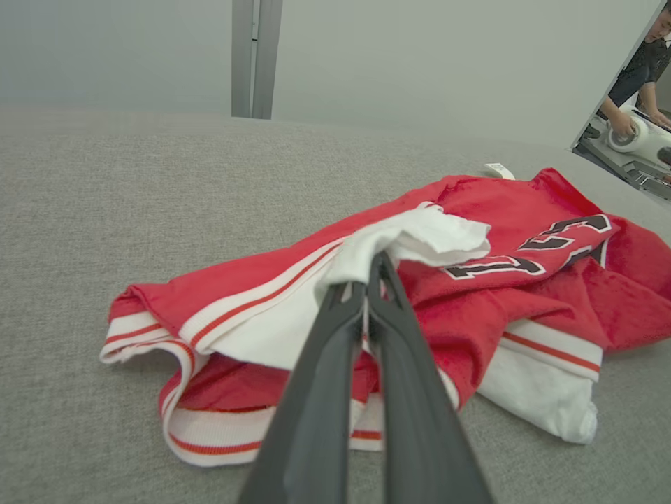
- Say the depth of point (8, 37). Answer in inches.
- It's roughly 19.1 in from the lens.
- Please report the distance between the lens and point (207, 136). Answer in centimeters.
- Roughly 32.3 cm.
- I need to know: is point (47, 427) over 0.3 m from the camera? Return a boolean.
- False
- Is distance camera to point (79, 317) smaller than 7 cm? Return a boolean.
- False
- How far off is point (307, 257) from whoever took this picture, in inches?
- I'd say 7.3 in.
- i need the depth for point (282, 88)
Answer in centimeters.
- I'd estimate 66.2 cm.
